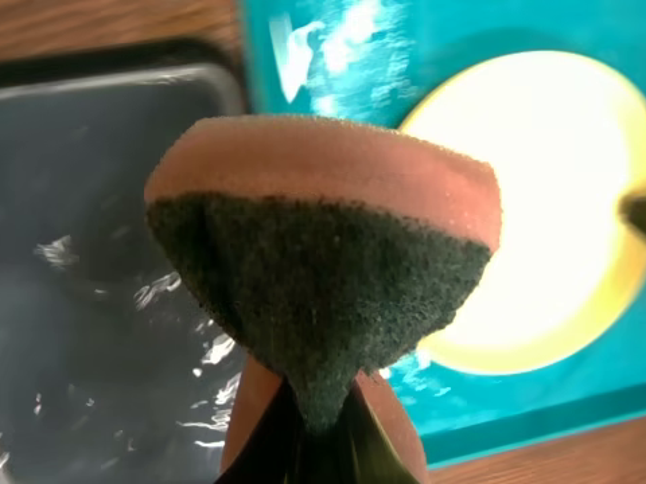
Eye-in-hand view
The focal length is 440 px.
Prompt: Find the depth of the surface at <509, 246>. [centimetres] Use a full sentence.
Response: The surface at <509, 246> has a depth from the camera of 27.3 centimetres.

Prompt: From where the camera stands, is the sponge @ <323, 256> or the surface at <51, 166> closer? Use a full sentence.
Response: Comparing how far the sponge @ <323, 256> and the surface at <51, 166> are from the camera, the nearer is the sponge @ <323, 256>.

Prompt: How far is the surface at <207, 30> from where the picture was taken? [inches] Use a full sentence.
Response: Measured from the camera, the surface at <207, 30> is 8.4 inches away.

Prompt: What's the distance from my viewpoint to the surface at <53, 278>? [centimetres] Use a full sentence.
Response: Relative to the camera, the surface at <53, 278> sits at a depth of 22.5 centimetres.

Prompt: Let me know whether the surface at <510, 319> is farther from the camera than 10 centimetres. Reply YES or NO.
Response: YES.

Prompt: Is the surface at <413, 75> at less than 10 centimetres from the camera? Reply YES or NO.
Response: NO.

